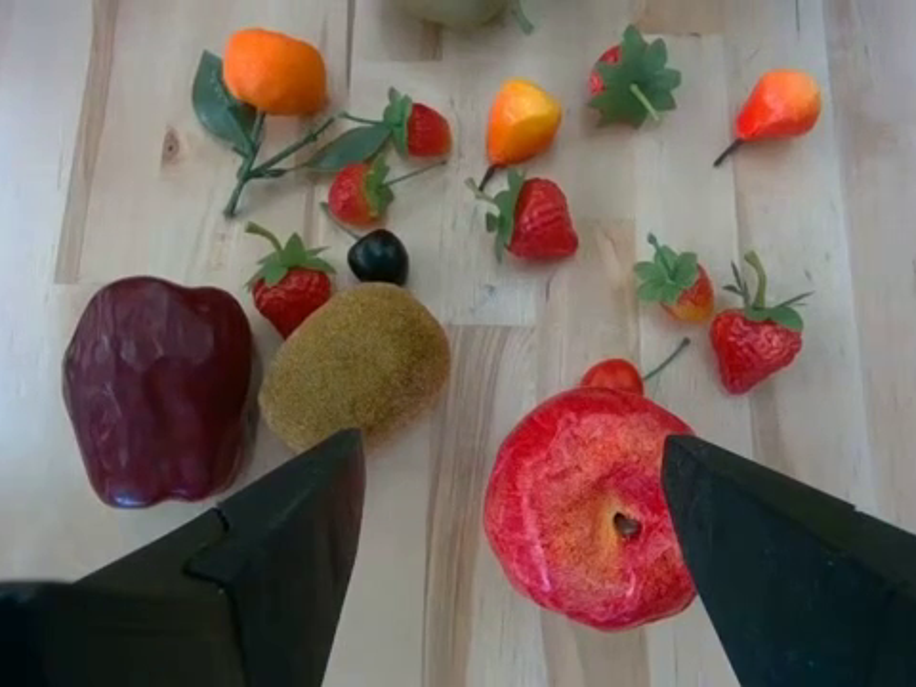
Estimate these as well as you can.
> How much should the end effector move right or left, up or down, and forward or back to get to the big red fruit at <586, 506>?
Estimate: 27 millimetres to the right, 51 millimetres down and 60 millimetres forward.
